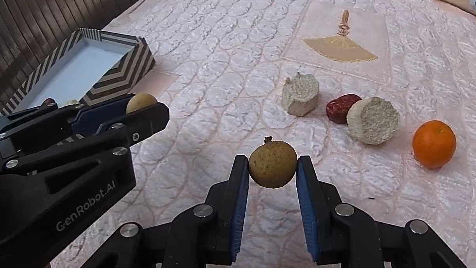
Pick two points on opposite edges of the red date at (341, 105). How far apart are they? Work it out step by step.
Actual size ≈ 2.5 cm
Opposite edges: (331, 121), (349, 93)
Size in the image = √((349 − 331)² + (121 − 93)²) = 33 px
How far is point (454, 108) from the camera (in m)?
0.165
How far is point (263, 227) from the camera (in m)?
0.131
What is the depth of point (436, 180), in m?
0.130
